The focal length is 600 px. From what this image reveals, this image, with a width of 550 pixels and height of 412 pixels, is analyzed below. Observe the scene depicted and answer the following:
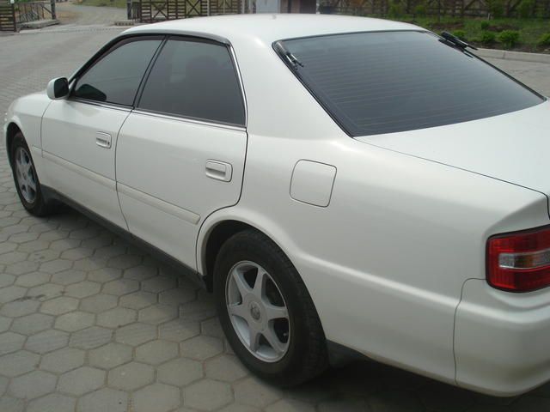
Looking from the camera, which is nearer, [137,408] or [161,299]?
[137,408]

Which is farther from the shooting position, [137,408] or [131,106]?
[131,106]

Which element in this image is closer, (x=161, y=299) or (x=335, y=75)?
(x=335, y=75)

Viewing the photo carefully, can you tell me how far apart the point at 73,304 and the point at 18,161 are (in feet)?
6.33

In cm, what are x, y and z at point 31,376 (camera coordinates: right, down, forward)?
(-116, 81, 288)

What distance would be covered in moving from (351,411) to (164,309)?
1362 millimetres

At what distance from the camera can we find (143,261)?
4160 mm

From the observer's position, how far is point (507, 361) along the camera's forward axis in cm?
189

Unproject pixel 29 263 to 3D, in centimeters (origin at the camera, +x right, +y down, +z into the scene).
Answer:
(-168, 39, 414)

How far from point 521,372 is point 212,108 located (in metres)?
1.78

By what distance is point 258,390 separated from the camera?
275 cm

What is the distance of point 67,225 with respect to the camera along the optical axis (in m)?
4.82

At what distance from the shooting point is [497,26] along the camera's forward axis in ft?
60.8

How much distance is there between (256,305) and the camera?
270cm

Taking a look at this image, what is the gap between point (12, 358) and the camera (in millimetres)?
3021

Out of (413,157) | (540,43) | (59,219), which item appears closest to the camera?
(413,157)

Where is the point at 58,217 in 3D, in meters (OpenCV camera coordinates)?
(-1.78, 0.10, 4.98)

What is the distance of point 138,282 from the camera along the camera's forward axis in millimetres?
3848

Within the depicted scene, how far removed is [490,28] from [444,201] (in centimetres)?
1827

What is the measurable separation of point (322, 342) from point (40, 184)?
3.01 meters

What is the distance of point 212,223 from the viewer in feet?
9.04

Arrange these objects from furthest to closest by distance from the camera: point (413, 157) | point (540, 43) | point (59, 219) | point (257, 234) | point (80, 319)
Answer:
1. point (540, 43)
2. point (59, 219)
3. point (80, 319)
4. point (257, 234)
5. point (413, 157)

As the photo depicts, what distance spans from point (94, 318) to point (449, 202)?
7.43 feet
